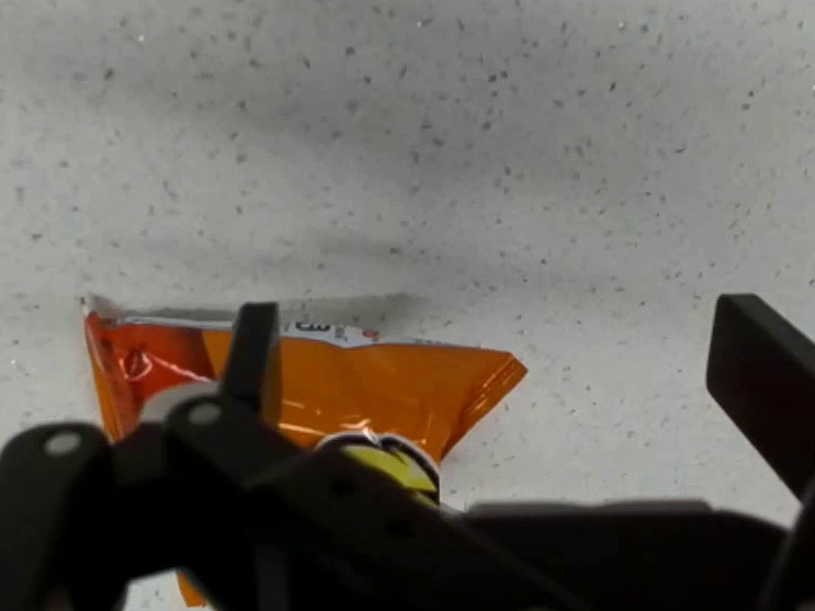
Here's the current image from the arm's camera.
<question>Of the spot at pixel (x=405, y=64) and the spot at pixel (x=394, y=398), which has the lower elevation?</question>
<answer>The spot at pixel (x=405, y=64).</answer>
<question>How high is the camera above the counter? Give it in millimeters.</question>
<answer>208 mm.</answer>
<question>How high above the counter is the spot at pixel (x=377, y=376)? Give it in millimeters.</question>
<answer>21 mm.</answer>
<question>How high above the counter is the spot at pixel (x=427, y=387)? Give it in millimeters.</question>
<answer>21 mm.</answer>
